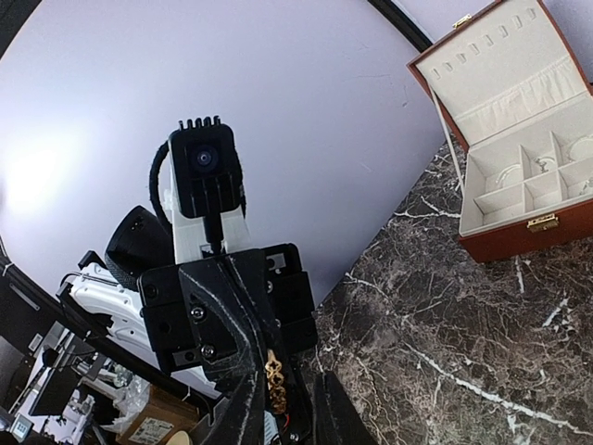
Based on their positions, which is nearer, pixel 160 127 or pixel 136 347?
pixel 160 127

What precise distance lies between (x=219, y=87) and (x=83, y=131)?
0.29 metres

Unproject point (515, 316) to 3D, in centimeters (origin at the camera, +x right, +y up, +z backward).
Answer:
(25.5, -10.5, -28.3)

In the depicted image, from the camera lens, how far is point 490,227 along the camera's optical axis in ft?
1.06

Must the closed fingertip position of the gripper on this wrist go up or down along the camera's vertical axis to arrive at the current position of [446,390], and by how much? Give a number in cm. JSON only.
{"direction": "down", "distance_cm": 14.0}

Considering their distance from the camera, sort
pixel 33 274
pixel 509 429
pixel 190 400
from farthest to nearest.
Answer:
1. pixel 190 400
2. pixel 33 274
3. pixel 509 429

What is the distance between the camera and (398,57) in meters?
0.64

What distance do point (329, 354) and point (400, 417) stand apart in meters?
0.21

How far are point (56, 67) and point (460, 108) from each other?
0.77 m

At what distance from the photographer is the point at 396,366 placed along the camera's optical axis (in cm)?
38.5

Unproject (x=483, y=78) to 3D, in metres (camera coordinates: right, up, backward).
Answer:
(0.285, 0.211, -0.371)

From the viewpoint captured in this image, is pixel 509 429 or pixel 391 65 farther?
pixel 391 65

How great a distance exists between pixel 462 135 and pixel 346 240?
34.0 centimetres

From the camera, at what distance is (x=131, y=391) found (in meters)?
0.76

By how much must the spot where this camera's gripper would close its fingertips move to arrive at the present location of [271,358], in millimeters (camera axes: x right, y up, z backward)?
(-6, 6, -7)

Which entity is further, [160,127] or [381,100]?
[381,100]

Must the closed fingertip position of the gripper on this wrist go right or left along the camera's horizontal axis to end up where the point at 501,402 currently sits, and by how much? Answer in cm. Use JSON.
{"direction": "right", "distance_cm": 21.4}

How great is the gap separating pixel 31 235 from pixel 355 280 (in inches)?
27.56

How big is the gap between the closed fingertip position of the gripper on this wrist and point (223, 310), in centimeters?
4.1

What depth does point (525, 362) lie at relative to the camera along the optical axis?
0.24 meters

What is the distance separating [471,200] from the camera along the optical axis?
0.39 meters

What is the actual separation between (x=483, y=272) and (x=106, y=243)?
26.19 inches

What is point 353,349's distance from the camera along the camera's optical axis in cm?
47.6

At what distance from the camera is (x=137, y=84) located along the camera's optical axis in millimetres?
537

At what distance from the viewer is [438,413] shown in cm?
28.4

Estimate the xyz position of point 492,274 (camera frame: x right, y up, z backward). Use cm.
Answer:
(26.3, -6.6, -34.7)

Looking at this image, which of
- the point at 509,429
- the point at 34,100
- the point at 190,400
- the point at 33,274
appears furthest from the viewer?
the point at 190,400
